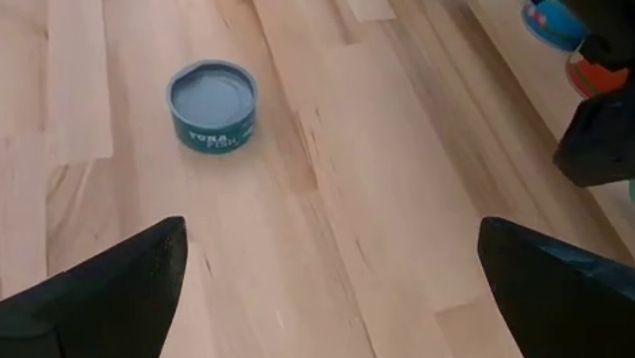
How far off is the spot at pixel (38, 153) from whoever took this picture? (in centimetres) Roughly 30.6 cm from the viewpoint.
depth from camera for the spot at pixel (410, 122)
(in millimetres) 367 mm from the camera.
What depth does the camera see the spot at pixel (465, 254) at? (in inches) 12.4 in from the camera.
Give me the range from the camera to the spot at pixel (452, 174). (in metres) Roughly 0.347 m from the viewpoint.
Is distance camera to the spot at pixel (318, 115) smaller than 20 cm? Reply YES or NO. NO
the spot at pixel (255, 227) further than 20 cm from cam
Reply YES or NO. YES
